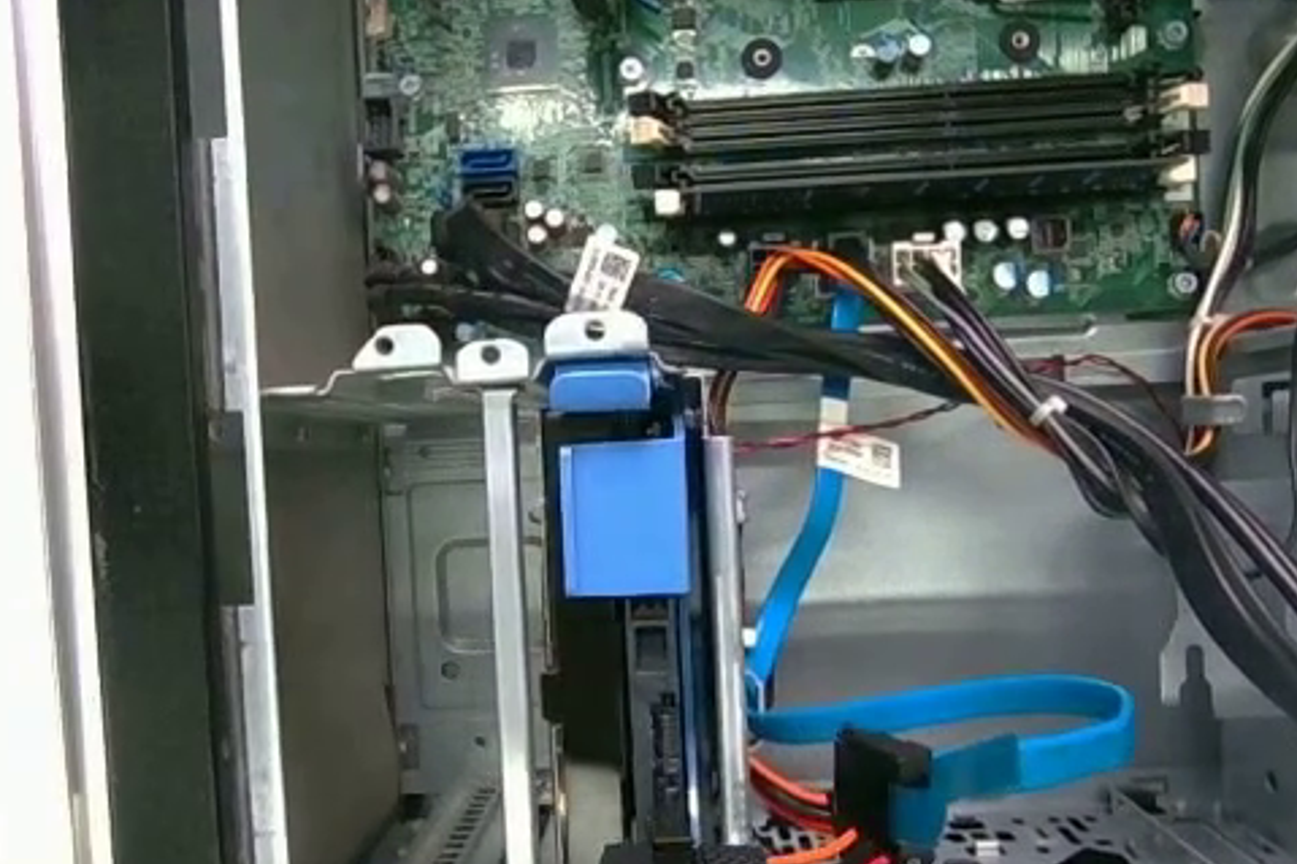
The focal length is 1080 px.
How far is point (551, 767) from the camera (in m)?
0.191
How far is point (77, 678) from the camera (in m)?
0.357
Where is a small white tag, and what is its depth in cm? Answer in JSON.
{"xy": [865, 456], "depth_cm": 27.6}
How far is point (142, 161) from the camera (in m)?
0.169
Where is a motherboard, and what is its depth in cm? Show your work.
Pixel: (697, 36)
Edge pixels: (364, 67), (1195, 67)
Size in the image = 1195 - 364 = 831 px
True size: about 24.5 cm
Distance from the camera = focal length * true size / size in the image = 1080 * 24.5 / 831 = 31.8 cm
